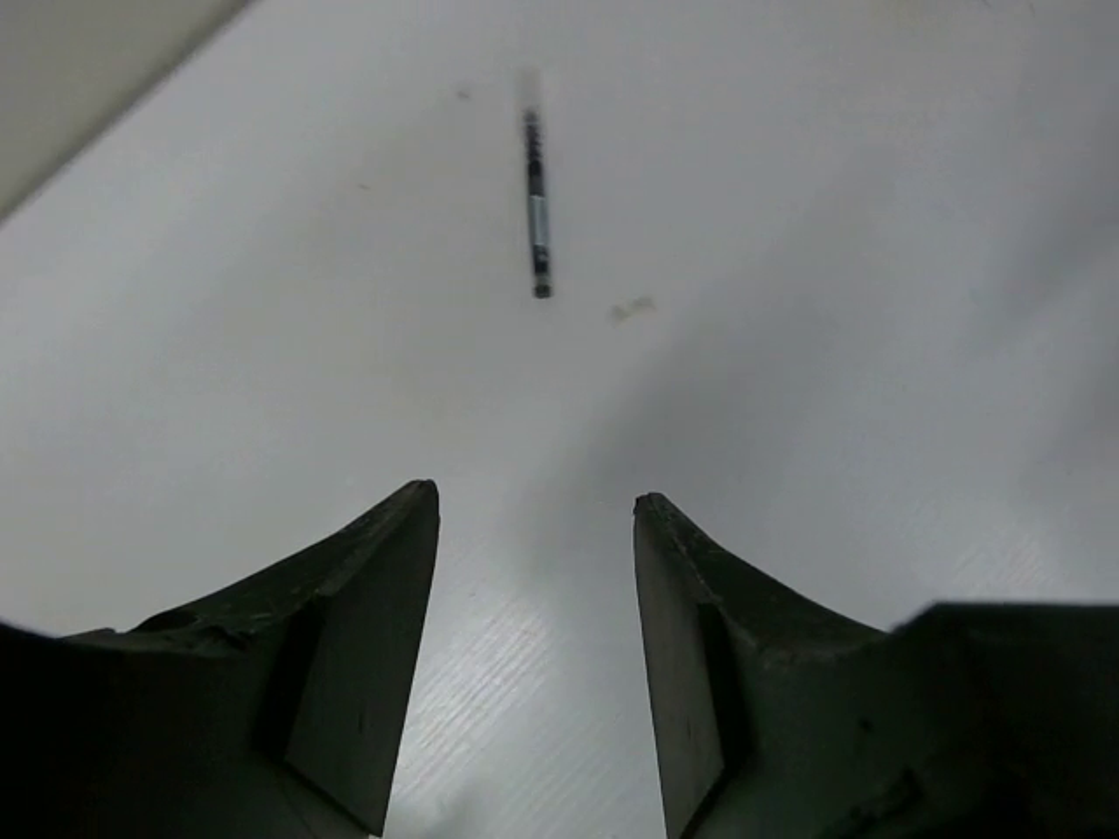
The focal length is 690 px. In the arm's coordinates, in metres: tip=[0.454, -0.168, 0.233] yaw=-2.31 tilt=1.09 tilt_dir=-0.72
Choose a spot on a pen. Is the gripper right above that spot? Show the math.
Pen: pixel (530, 83)
Where the gripper would land: (571, 543)
Offset right in the image ≈ -0.024 m
Offset up in the image ≈ 0.272 m
Image right, in the arm's axes = (cos(yaw), sin(yaw)) = (cos(-2.31), sin(-2.31)) = (-0.674, -0.739)
Image up, in the arm's axes = (-sin(yaw), cos(yaw)) = (0.739, -0.674)
Move = offset right × image right + offset up × image up = -0.024 × (-0.674, -0.739) + 0.272 × (0.739, -0.674) = (0.217, -0.166) m
Target = tip + move = (0.454, -0.168) + (0.217, -0.166) = (0.671, -0.334) m
Distance to move = √(0.217² + (-0.166)²) = 0.273 m
Lined up (within 0.02 m)? 0.273 ≥ 0.02, so no
